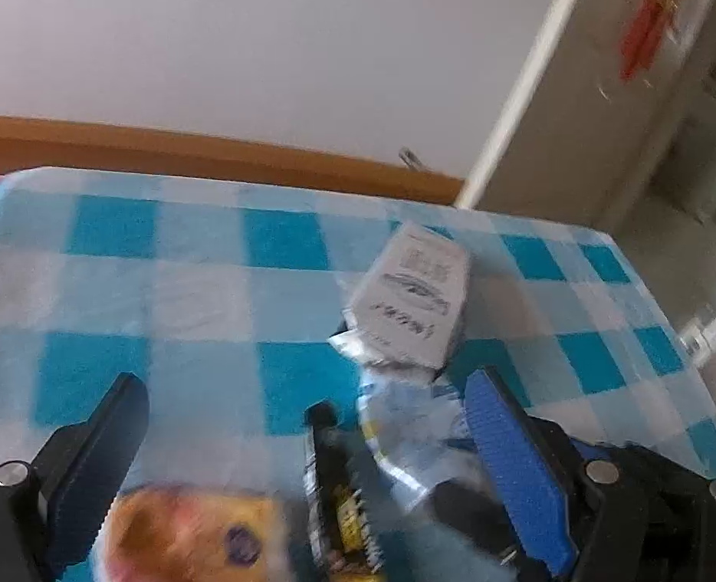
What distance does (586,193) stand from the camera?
4.886 ft

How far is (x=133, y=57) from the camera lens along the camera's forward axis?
3.490ft

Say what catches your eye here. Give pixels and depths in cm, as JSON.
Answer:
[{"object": "black-and-gold coffee sachet", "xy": [350, 549], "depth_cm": 18.0}, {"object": "open door", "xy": [619, 19], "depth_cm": 89.3}, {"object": "yellow snack packet", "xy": [193, 555], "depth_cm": 15.6}, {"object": "blue-checked table", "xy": [189, 287], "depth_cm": 25.6}, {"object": "grey-white carton", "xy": [409, 299], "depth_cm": 23.8}, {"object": "crushed white bottle", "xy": [405, 434], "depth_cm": 21.9}]

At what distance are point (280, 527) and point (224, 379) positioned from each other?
83 millimetres

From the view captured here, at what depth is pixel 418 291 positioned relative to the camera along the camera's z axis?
24.5 centimetres

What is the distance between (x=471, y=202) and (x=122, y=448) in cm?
118.3

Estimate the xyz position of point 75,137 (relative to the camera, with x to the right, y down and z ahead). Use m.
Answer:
(-0.855, -0.459, 1.192)

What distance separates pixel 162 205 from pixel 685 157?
387.8cm

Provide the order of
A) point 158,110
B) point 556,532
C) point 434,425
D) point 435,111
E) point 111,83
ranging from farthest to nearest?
point 435,111, point 158,110, point 111,83, point 434,425, point 556,532

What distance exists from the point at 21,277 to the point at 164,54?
44.53 inches

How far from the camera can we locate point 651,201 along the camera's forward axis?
2947 millimetres

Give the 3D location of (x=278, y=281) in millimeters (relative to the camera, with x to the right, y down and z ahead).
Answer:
(-48, -5, 283)

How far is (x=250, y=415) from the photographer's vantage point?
0.718ft

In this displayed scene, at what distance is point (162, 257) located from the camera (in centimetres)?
26.3

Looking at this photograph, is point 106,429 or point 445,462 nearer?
point 106,429

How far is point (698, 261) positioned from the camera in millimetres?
2713

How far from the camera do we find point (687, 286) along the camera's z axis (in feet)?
8.057

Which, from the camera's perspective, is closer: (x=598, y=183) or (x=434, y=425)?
(x=434, y=425)
